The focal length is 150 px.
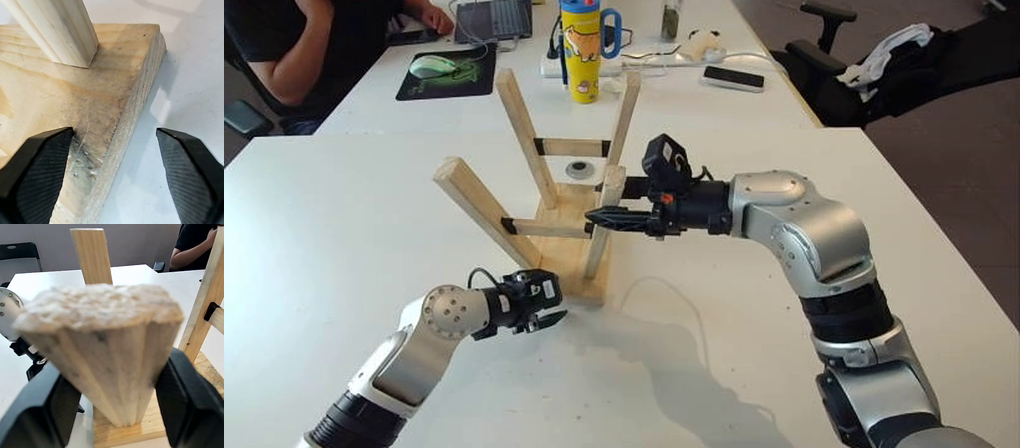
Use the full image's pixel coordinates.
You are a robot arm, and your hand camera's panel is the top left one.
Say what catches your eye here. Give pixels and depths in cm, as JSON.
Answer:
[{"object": "seat board", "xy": [49, 90], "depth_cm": 12.0}]

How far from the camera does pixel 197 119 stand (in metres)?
0.102

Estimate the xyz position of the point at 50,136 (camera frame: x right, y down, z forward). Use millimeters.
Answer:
(-30, 12, 75)

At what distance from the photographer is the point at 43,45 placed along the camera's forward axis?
0.374ft

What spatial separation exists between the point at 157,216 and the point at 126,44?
112 millimetres

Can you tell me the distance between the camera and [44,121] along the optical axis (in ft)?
0.373

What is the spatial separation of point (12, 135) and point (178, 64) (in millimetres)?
144

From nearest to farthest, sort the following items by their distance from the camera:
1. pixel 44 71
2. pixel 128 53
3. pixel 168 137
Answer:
pixel 168 137
pixel 128 53
pixel 44 71

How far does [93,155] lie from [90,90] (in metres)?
0.044

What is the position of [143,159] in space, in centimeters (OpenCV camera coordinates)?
(2.3, 3.4, 10.8)

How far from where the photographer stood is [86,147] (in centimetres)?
9.1

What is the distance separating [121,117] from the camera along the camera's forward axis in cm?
9.4

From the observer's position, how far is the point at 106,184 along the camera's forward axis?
102 mm

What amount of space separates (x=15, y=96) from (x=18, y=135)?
37 millimetres

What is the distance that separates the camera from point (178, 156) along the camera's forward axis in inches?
2.73

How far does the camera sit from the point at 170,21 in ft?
0.426

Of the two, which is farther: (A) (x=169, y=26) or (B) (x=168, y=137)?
(A) (x=169, y=26)

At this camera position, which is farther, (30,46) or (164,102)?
(30,46)
